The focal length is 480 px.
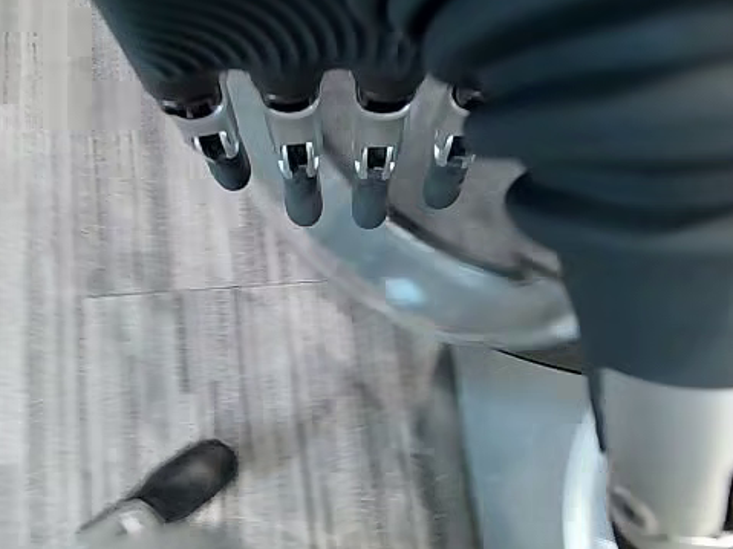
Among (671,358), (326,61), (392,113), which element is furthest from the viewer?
(392,113)

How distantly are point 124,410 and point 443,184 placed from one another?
53.6 cm

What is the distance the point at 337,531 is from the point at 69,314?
428mm

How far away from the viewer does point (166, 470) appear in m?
0.519

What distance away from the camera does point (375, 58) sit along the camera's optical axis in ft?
0.282

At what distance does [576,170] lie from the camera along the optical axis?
6.3 centimetres

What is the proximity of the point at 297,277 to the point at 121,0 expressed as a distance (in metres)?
0.579

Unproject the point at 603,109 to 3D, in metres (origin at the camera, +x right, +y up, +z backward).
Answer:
(0.025, 0.017, -0.054)

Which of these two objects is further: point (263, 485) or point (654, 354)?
point (263, 485)

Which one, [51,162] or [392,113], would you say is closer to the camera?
[392,113]

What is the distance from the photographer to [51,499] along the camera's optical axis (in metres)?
0.513

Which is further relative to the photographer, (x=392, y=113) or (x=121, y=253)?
(x=121, y=253)

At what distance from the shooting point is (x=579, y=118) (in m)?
0.057

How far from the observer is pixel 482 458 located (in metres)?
0.587

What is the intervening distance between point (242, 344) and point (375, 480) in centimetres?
24.8

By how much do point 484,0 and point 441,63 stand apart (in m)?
0.012

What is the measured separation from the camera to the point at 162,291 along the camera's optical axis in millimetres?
608

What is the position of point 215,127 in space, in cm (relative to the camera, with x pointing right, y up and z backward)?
(-4.3, 4.1, -13.8)

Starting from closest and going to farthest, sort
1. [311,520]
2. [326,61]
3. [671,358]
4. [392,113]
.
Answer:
[671,358]
[326,61]
[392,113]
[311,520]

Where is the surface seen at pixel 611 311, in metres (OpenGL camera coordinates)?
(0.034, -0.005, -0.068)

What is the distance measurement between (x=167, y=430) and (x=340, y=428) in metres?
0.215

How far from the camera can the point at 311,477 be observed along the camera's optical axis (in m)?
0.579

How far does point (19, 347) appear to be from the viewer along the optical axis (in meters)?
0.553
